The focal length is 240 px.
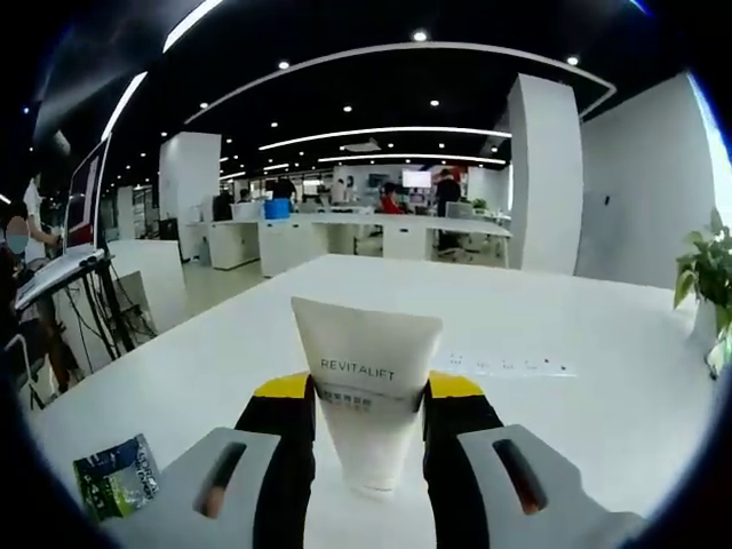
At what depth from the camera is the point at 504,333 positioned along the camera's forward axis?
0.386m

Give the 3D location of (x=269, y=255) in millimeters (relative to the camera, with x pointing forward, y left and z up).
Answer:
(2773, 1196, 174)

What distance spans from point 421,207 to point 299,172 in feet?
9.376

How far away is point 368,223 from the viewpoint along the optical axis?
2309 mm

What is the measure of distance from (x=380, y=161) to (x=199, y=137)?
393.6cm

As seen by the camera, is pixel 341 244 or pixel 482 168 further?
pixel 482 168

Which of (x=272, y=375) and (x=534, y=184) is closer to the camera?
(x=272, y=375)

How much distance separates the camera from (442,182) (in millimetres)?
3777

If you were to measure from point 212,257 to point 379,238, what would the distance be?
10.652 ft

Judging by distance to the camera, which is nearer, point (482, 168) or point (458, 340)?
point (458, 340)

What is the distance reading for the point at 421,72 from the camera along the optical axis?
2.342m

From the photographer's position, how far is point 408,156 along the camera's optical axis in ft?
16.336

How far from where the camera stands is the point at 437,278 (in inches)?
27.19

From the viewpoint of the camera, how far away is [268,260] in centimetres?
279.6

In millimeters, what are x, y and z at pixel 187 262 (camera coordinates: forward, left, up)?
(3568, 3341, 137)

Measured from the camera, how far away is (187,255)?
3517mm

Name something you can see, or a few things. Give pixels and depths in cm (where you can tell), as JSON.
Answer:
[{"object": "potted plant", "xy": [715, 273]}, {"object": "white tube marked REVITALIFT", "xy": [366, 359], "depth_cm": 8.9}]

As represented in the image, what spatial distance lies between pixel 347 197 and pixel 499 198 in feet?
11.198
